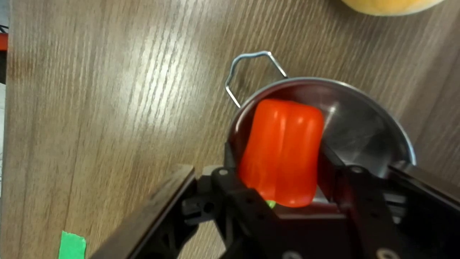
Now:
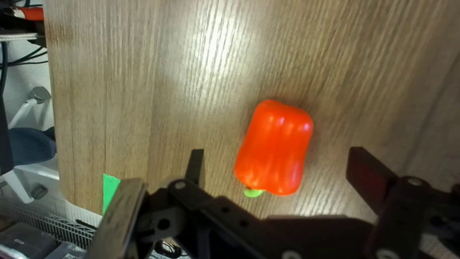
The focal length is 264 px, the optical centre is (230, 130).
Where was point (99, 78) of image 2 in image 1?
[71, 123]
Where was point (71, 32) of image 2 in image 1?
[42, 71]
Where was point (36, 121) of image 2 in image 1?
out of view
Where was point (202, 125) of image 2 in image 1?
hidden
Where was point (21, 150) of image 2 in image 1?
out of view
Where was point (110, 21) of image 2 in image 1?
[93, 64]
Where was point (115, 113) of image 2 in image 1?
[88, 162]
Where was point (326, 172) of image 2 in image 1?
hidden
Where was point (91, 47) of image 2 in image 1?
[66, 90]
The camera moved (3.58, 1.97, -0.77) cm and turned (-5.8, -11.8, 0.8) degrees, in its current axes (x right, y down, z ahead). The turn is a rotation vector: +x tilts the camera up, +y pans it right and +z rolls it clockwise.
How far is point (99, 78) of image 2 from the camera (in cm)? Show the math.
Same point in image 1: (71, 123)
Lens distortion: small
Without the rotation = (71, 123) rotated by (5.8, 11.8, -0.8) degrees = (137, 100)
Shift in x = 137 - 99 = 38 px
Pixels from centre = 137 - 230 = -93 px
Depth = (focal length · move right - pixels from centre · move ahead) / shift = (264 · 3.58 - (-93) · (-0.77)) / 38 = (945.12 - 71.61) / 38 = 873.51 / 38 = 23.0 cm
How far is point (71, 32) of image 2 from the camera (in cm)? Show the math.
Same point in image 1: (42, 71)
Lens distortion: small
Without the rotation = (42, 71) rotated by (5.8, 11.8, -0.8) degrees = (110, 53)
Shift in x = 110 - 71 = 39 px
Pixels from centre = 110 - 230 = -120 px
Depth = (focal length · move right - pixels from centre · move ahead) / shift = (264 · 3.58 - (-120) · (-0.77)) / 39 = (945.12 - 92.4) / 39 = 852.72 / 39 = 21.9 cm
